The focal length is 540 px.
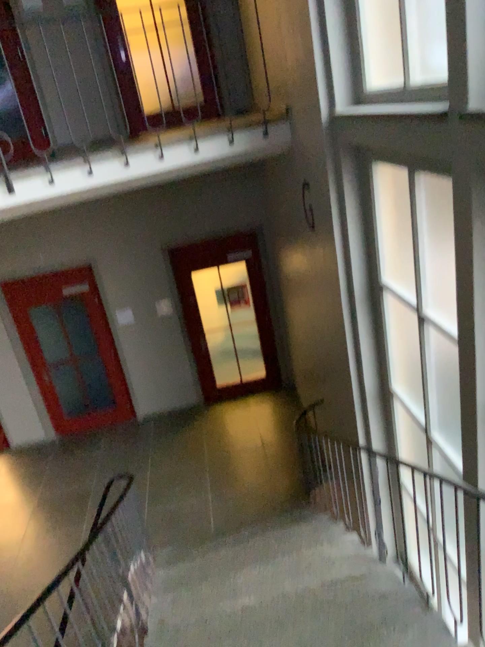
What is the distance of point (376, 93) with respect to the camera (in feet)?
10.0

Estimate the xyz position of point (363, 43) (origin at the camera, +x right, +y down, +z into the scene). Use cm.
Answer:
(75, -166, 328)

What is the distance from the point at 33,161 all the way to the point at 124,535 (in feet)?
9.01

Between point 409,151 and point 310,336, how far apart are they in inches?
106

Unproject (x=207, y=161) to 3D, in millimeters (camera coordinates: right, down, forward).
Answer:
(-278, -1259, 4383)

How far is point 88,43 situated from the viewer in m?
3.77

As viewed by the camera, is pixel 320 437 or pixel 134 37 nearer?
pixel 134 37

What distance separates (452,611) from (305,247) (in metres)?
2.86

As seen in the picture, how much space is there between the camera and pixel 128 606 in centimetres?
302

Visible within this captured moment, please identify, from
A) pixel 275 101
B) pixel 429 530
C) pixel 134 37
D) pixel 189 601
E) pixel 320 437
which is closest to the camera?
pixel 429 530

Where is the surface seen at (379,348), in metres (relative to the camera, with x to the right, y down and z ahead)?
(1.01, 0.24, 3.95)

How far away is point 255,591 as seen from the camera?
3.49 m

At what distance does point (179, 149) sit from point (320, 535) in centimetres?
324

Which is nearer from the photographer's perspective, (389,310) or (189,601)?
(189,601)

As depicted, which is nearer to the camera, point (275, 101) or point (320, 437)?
point (275, 101)

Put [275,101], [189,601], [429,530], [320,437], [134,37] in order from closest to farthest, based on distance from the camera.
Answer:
[429,530] → [189,601] → [134,37] → [275,101] → [320,437]

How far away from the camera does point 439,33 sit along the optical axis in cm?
235

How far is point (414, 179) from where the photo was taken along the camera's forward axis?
111 inches

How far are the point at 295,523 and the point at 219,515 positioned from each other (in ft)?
2.62

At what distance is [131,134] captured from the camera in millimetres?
4066

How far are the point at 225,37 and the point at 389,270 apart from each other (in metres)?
2.13

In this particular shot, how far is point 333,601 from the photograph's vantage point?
123 inches

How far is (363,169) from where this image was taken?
3.46m
